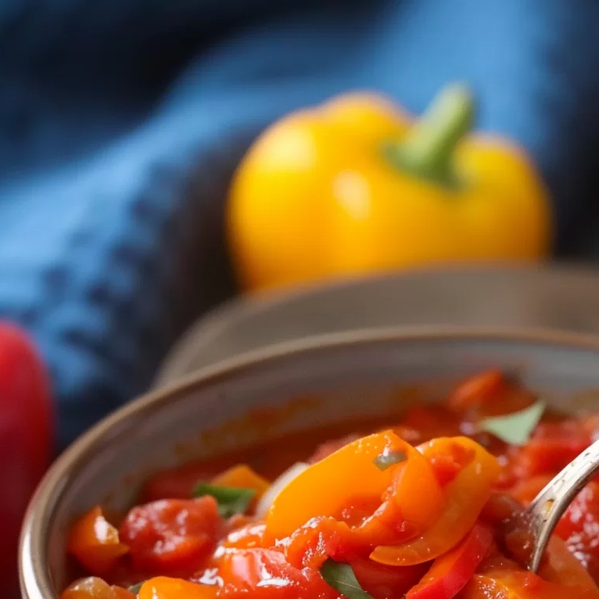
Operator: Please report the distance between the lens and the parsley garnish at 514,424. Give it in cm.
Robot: 37.0
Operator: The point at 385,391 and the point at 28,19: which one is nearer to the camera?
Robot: point at 385,391
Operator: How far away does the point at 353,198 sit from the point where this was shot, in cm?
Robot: 59.7
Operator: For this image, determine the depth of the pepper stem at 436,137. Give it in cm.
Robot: 60.4
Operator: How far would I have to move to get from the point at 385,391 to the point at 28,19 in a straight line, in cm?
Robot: 35.8
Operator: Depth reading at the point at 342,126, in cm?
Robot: 61.5
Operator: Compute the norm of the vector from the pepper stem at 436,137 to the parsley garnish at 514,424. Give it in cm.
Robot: 25.7
